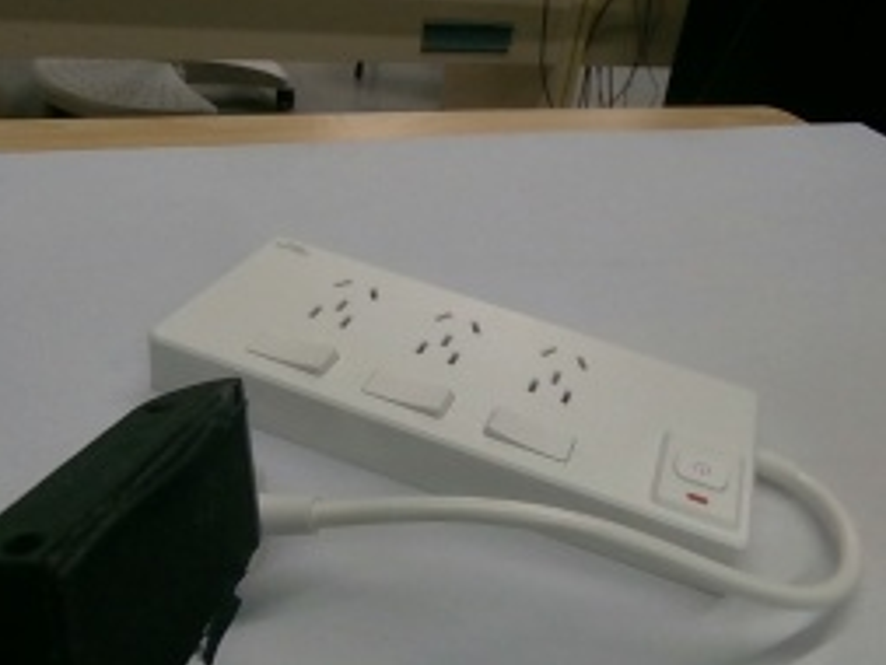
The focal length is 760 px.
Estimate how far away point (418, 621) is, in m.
0.220
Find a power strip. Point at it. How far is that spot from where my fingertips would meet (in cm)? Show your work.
Where the fingertips would meet: at (580, 411), depth ≈ 11.4 cm
Power strip: at (453, 383), depth ≈ 27.0 cm
Forward = object depth - fingertip depth = 27.0 - 11.4 = 15.6 cm
Right of the fingertips ≈ -3.1 cm
Down from the fingertips ≈ 0.0 cm
Straight-line distance = sqrt(forward^2 + right^2 + down^2) = sqrt(15.6^2 + (-3.1)^2 + 0.0^2) = 15.9 cm
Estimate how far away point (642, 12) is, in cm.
186.7
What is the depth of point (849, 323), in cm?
41.2
